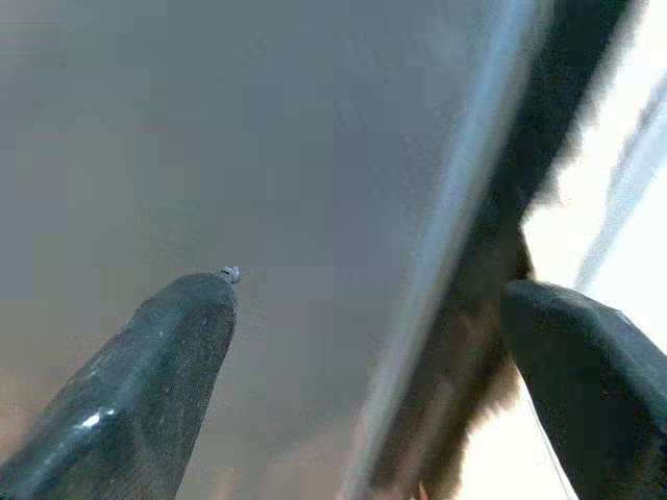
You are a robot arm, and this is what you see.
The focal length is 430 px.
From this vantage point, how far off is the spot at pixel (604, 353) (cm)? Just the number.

7

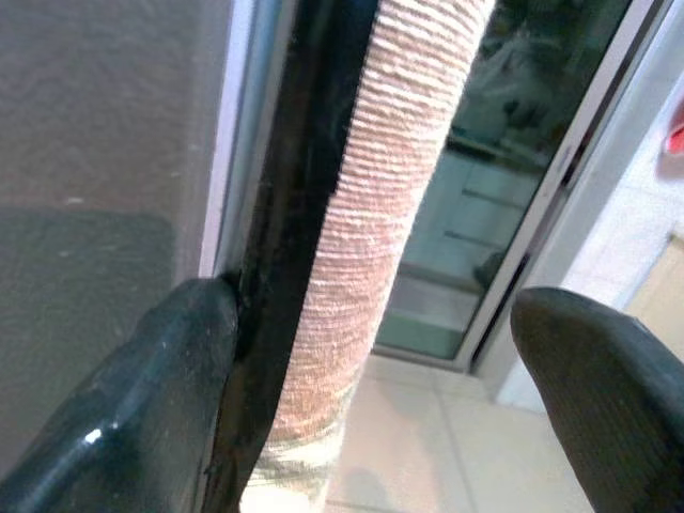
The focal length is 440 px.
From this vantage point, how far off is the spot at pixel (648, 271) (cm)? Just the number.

111

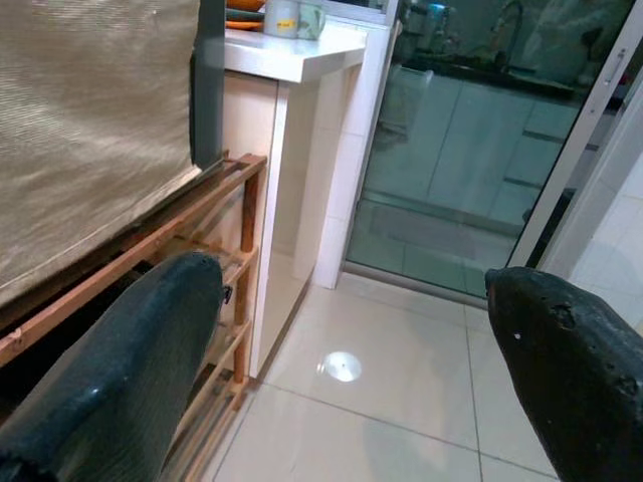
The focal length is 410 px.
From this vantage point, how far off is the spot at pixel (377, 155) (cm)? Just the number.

126

